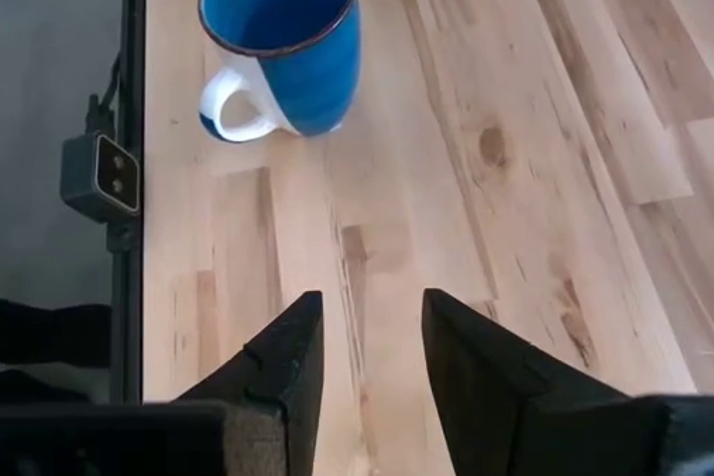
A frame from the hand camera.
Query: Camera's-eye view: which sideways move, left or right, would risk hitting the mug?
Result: left
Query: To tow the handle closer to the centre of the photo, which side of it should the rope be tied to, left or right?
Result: right
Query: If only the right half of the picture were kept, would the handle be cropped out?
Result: yes
